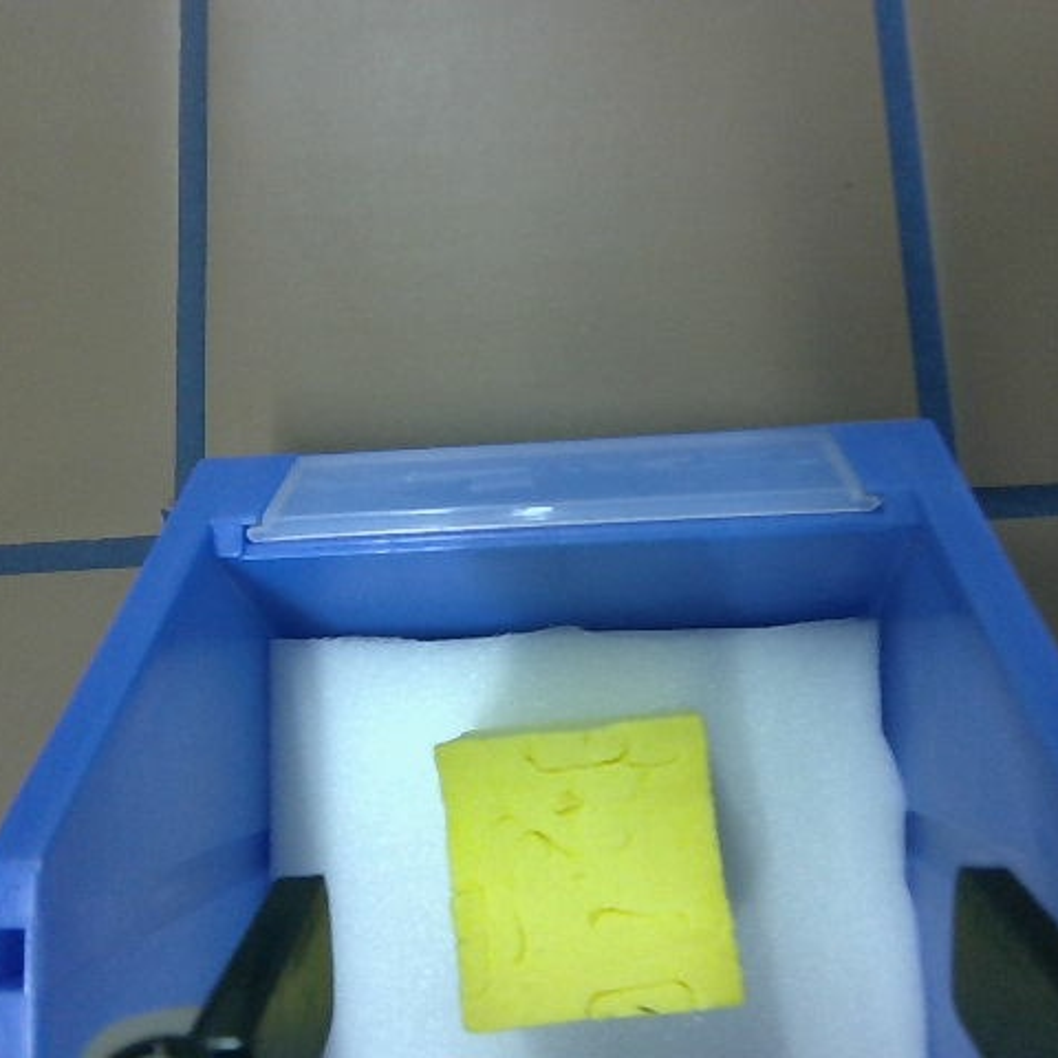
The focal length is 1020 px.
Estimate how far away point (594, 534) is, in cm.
25.3
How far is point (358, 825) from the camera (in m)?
0.278
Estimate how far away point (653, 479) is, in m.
0.259
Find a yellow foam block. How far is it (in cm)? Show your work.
Location: (589, 909)
Opposite edges: (453, 886), (719, 858)
Size in pixels = √((719 - 453)² + (886 - 858)²) = 267 px
Physical size ≈ 5.6 cm
Depth = focal length × physical size / size in pixels = 1020 × 5.6 / 267 = 21.4 cm
